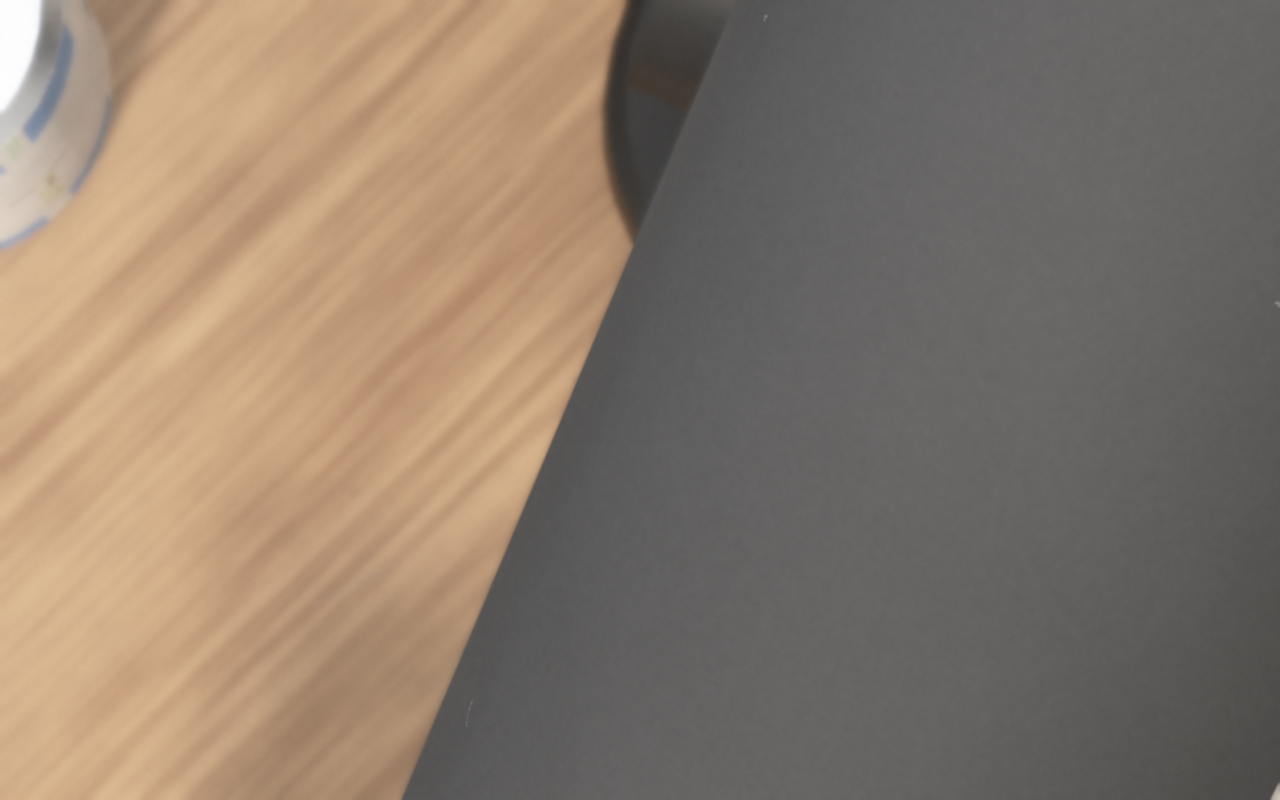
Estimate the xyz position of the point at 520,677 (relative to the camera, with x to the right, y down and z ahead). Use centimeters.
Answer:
(-1.0, 2.2, 30.9)

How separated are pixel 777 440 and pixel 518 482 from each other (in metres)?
0.545

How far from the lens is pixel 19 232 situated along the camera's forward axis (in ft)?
2.677

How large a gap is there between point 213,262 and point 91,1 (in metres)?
0.063

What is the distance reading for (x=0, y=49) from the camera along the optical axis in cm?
72.4

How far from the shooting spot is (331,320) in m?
0.833

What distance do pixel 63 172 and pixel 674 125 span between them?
4.99 inches

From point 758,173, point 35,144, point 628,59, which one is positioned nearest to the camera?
point 758,173

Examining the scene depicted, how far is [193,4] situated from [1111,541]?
577 mm

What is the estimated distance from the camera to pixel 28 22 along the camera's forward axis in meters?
0.725

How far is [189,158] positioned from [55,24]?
10.9 centimetres

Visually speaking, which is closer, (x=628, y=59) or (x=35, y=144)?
(x=35, y=144)

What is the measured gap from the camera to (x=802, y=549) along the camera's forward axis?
0.289 metres

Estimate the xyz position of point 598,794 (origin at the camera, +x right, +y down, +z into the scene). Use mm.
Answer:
(-3, 31, 300)

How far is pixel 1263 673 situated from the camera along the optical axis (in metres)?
0.295

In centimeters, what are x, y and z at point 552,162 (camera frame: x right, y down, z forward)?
(-1.9, -5.1, 83.8)

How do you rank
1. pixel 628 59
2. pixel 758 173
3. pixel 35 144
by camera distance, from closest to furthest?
pixel 758 173
pixel 35 144
pixel 628 59

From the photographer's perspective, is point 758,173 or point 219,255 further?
point 219,255

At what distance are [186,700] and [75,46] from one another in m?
0.151

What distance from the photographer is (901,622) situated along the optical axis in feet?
0.940

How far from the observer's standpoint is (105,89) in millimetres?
817

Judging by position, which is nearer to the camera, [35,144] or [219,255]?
[35,144]

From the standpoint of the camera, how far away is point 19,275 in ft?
2.726
